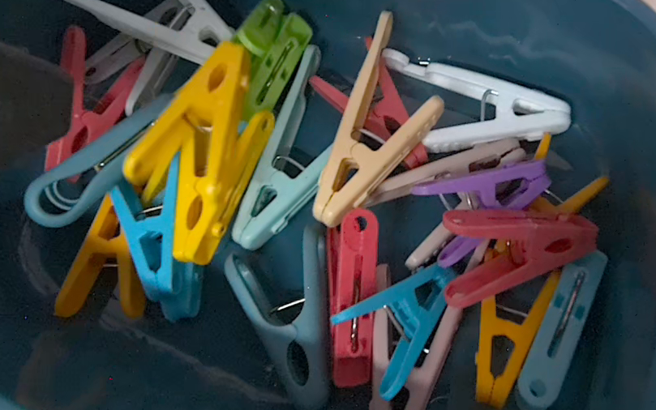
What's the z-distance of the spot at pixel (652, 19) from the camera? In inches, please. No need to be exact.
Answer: Approx. 6 in
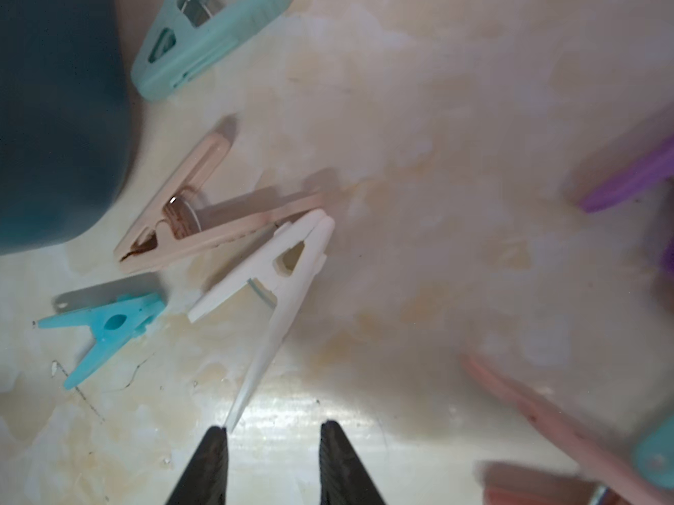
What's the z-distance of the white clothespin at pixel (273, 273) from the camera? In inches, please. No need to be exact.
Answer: Approx. 5 in
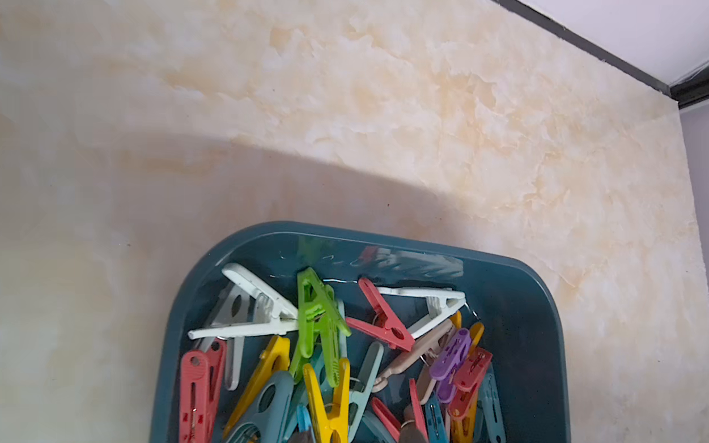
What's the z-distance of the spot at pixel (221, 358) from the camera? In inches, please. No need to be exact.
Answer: Approx. 8 in
